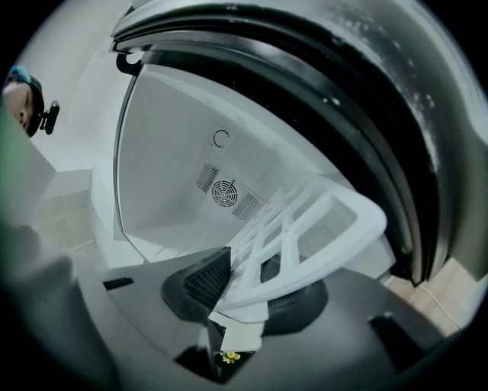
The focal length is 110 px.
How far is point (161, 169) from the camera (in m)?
0.218
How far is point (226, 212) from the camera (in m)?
0.344
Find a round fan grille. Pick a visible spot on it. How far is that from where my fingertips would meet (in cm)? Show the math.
Where the fingertips would meet: at (237, 248), depth ~ 10.7 cm
Round fan grille: at (224, 193), depth ~ 32.3 cm
Forward = object depth - fingertip depth = 32.3 - 10.7 = 21.6 cm
Right of the fingertips ~ -4.9 cm
Down from the fingertips ~ -5.6 cm
Distance = sqrt(forward**2 + right**2 + down**2) = sqrt(21.6**2 + (-4.9)**2 + (-5.6)**2) = 22.8 cm
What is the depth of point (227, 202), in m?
0.331
